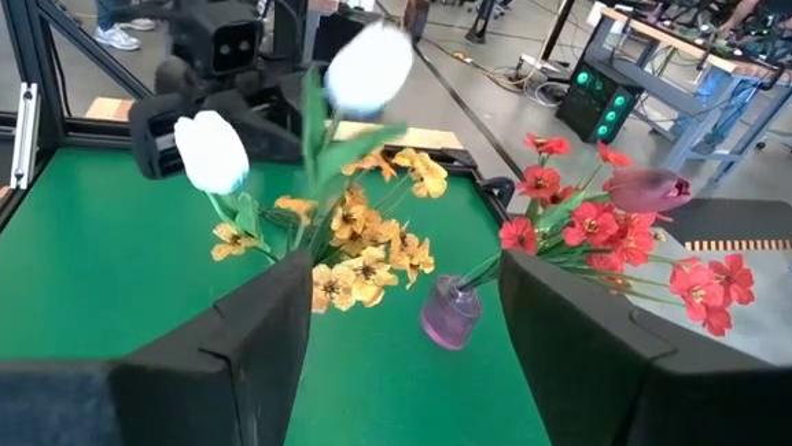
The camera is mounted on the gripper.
<question>If this photo were rotated 180 degrees, which side would the dark-red bud be on, right or left?</question>
<answer>left</answer>
<question>Pulling the dark-red bud toward the side edge of the photo it's closest to: left or right?</question>
<answer>right</answer>
